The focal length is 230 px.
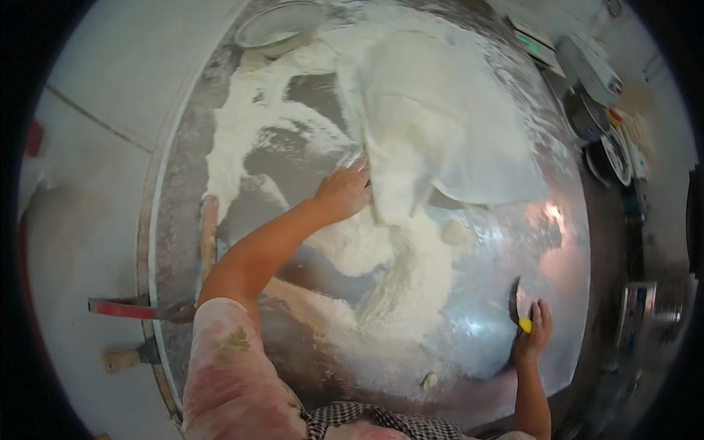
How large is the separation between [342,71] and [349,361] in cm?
62.9

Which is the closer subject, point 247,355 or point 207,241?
point 247,355

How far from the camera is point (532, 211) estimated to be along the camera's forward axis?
1.283 ft

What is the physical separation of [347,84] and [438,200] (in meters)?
0.327

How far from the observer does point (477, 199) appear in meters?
0.390

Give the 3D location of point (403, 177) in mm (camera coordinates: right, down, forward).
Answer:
(76, -78, 390)

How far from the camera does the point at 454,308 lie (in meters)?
0.366

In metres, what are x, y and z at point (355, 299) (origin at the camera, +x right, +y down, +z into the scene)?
(-0.011, 0.156, 0.433)

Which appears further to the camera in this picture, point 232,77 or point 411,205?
point 232,77

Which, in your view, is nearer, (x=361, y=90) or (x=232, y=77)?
(x=361, y=90)

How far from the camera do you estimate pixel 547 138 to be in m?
0.419

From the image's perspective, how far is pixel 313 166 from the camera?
0.431m

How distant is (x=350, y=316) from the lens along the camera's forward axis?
373 mm

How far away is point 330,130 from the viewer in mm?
439

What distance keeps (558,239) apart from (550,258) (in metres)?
0.058

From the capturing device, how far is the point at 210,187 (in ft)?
1.415

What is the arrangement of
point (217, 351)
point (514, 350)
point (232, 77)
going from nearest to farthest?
point (217, 351)
point (514, 350)
point (232, 77)

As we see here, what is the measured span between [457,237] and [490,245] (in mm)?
77

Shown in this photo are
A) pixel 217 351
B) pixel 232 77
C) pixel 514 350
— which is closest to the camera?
pixel 217 351

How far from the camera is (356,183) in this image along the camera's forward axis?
0.398 metres

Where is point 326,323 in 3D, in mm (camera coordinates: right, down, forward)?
(-61, 184, 373)

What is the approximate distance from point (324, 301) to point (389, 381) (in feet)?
0.675

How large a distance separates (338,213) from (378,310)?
0.575ft
